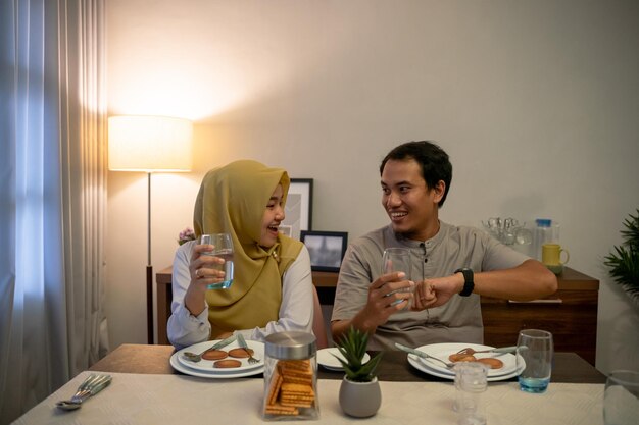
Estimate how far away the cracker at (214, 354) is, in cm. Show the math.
Opposite edges: (202, 355), (227, 355)
True span parallel to the image plane: about 6.8 cm
Span in the image = 227 - 202 = 25 px
Focal length: about 540 px
Depth = focal length * true span / span in the image = 540 * 6.8 / 25 = 146.9 cm
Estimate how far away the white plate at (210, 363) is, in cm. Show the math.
Opposite edges: (177, 358), (264, 356)
True span parallel to the image plane: about 22.8 cm
Span in the image = sqrt((264 - 177)^2 + (358 - 356)^2) = 87 px
Depth = focal length * true span / span in the image = 540 * 22.8 / 87 = 141.5 cm
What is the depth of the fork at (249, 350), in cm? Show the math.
Opposite edges: (237, 334), (255, 363)
True span parallel to the image plane: about 9.3 cm
Span in the image = sqrt((255 - 237)^2 + (363 - 334)^2) = 34 px
Depth = focal length * true span / span in the image = 540 * 9.3 / 34 = 147.7 cm
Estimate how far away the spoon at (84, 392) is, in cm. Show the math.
Opposite edges: (60, 410), (107, 374)
True span parallel to the image plane: about 13.5 cm
Span in the image = sqrt((107 - 60)^2 + (410 - 374)^2) = 59 px
Depth = focal length * true span / span in the image = 540 * 13.5 / 59 = 123.6 cm
